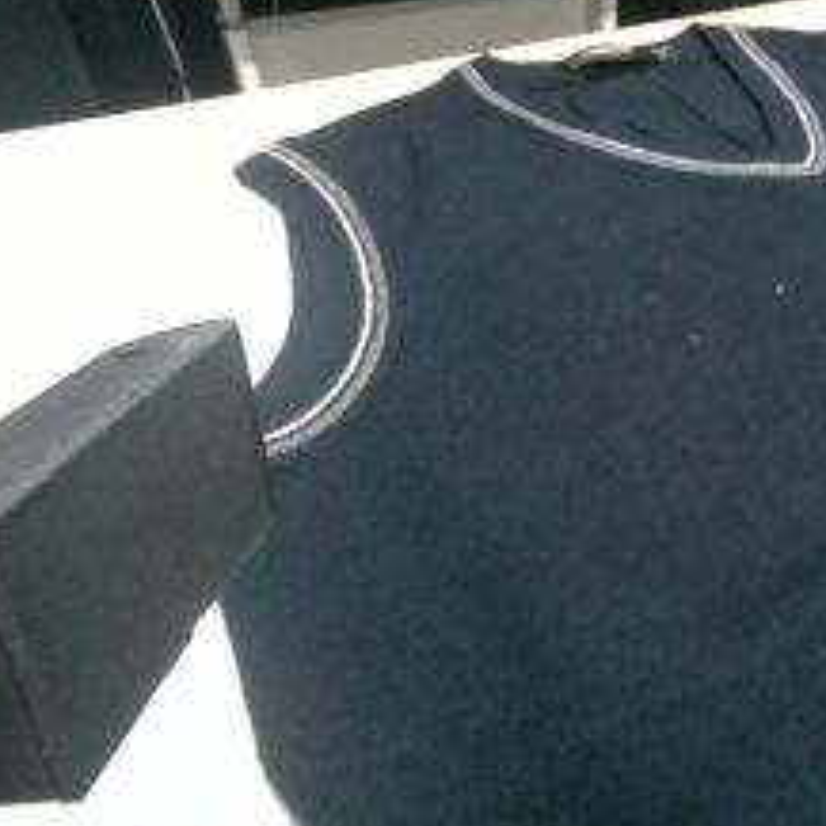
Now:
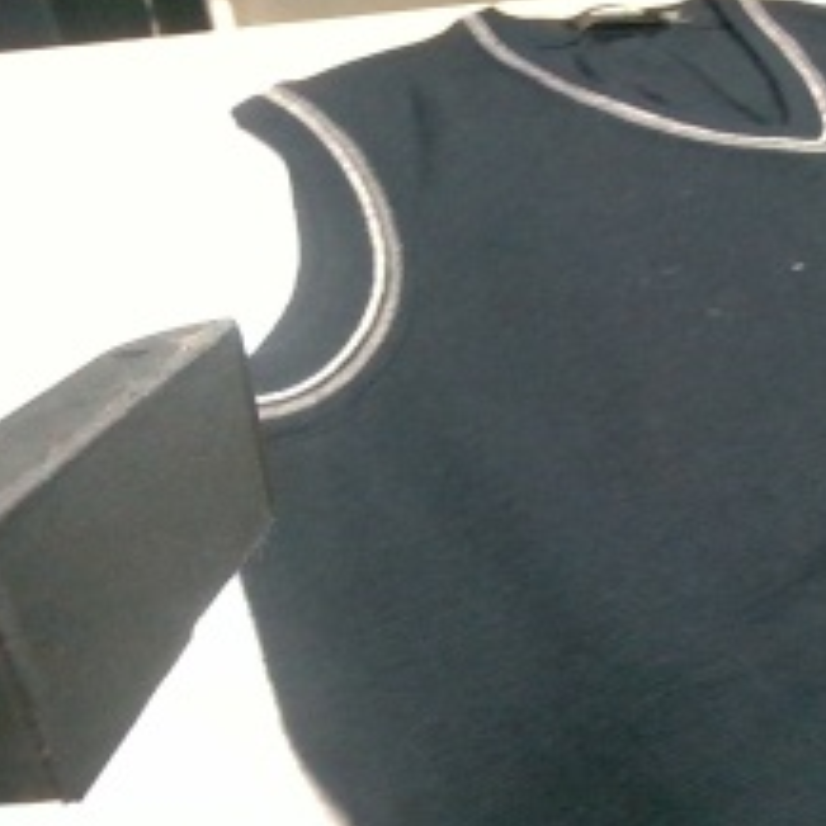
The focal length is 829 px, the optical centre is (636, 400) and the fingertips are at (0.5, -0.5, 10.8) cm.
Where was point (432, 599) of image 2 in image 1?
[406, 629]
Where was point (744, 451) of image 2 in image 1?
[720, 472]
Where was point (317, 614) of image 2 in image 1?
[295, 647]
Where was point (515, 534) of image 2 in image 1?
[489, 563]
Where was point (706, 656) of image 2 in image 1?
[673, 676]
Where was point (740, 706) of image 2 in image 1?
[706, 725]
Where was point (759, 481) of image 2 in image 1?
[735, 501]
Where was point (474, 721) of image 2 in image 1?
[443, 746]
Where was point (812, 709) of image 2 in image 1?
[780, 727]
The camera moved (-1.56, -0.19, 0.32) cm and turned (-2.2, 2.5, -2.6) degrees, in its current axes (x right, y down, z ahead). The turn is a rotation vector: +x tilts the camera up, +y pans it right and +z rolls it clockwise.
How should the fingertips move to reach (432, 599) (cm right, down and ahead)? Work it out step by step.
Match in image 1: (406, 629)
Lens distortion: small
Corrected for the turn = (406, 629) rotated by (2.2, -2.5, 2.6) degrees = (359, 586)
Shift in x = 359 - 432 = -73 px
Pixels from centre = 359 - 636 = -277 px
Depth = (focal length * move right - pixels from centre * move ahead) / shift = (829 * (-1.56) - (-277) * 0.32) / (-73) = (-1293.24 - (-88.64)) / (-73) = -1204.6 / (-73) = 16.5 cm
Right of the camera = (x - centre x) * depth / focal length = (432 - 636) * 16.5 / 829 = -4.1 cm
Down from the camera = (y - centre y) * depth / focal length = (599 - 400) * 16.5 / 829 = 4.0 cm
Offset = (right, down, depth) - fingertips = (-4.1, 4.0, 16.5) - (0.5, -0.5, 10.8) = (-4.6, 4.5, 5.7) cm
Would closing now pinch that exact spot? no
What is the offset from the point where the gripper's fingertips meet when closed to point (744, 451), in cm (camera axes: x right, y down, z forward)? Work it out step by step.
Match in image 1: (720, 472)
Lens distortion: small
Corrected for the turn = (720, 472) rotated by (2.2, -2.5, 2.6) degrees = (681, 443)
Shift in x = 681 - 744 = -63 px
Pixels from centre = 681 - 636 = 45 px
Depth = (focal length * move right - pixels from centre * move ahead) / shift = (829 * (-1.56) - 45 * 0.32) / (-63) = (-1293.24 - 14.4) / (-63) = -1307.64 / (-63) = 20.8 cm
Right of the camera = (x - centre x) * depth / focal length = (744 - 636) * 20.8 / 829 = 2.7 cm
Down from the camera = (y - centre y) * depth / focal length = (451 - 400) * 20.8 / 829 = 1.3 cm
Offset = (right, down, depth) - fingertips = (2.7, 1.3, 20.8) - (0.5, -0.5, 10.8) = (2.2, 1.8, 10.0) cm
Would closing now pinch that exact spot? no
